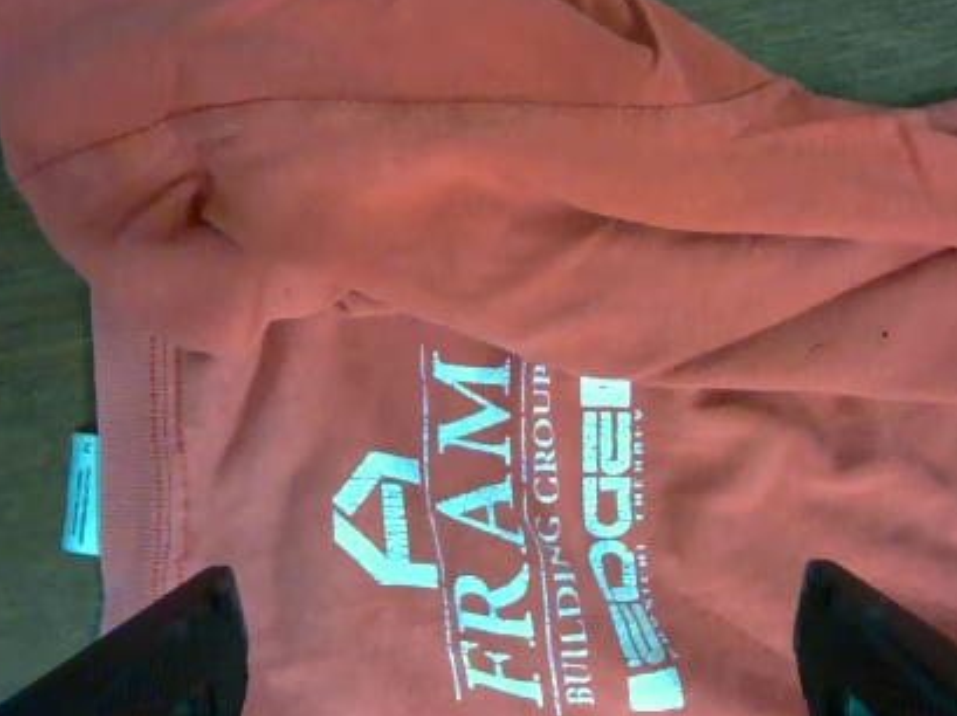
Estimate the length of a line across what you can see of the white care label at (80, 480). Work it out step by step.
True size ≈ 3.4 cm
Edges: (80, 434), (80, 553)
Apparent size = 553 − 434 = 119 px
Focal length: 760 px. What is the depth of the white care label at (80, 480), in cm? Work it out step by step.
Distance from the camera = focal length × true size ÷ apparent size = 760 × 3.4 ÷ 119 = 21.7 cm
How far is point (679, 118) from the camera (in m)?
0.210
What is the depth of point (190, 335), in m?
0.199
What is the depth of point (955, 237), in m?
0.226
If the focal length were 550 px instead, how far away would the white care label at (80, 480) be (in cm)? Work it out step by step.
Distance from the camera = focal length × true size ÷ apparent size = 550 × 3.4 ÷ 119 = 15.7 cm
